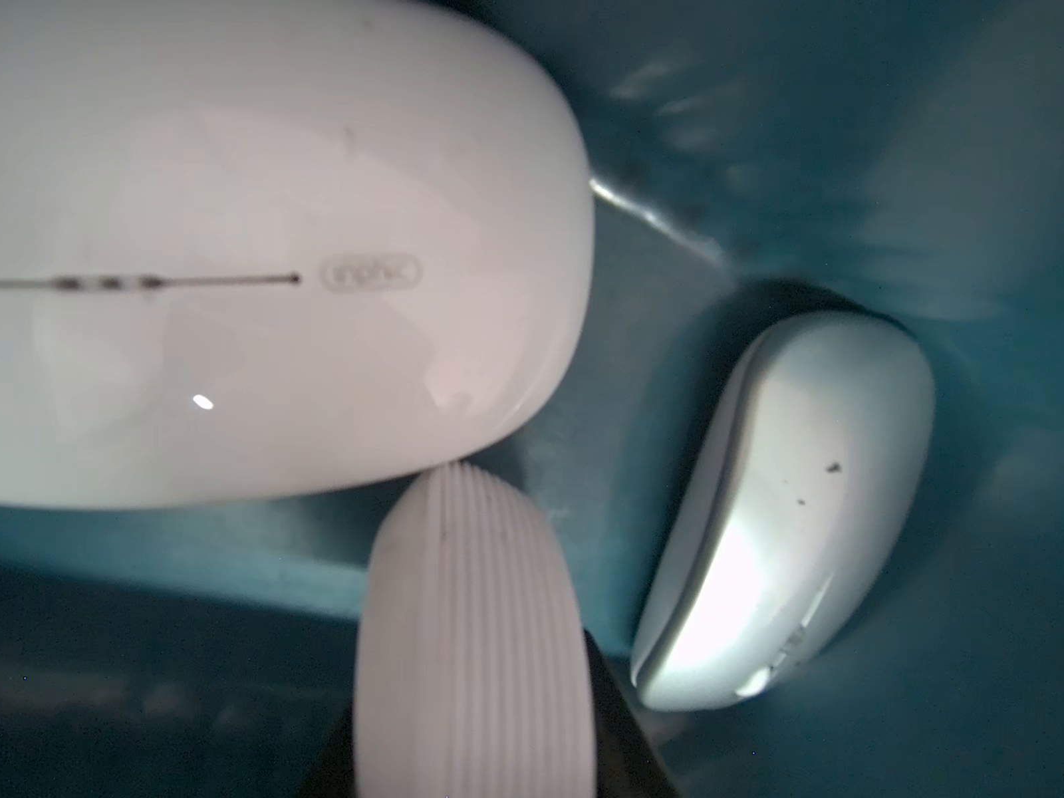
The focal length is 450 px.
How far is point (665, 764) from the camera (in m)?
0.062
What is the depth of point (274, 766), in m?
0.106
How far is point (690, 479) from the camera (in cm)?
10.9
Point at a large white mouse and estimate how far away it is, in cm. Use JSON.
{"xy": [815, 447], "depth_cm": 9.5}
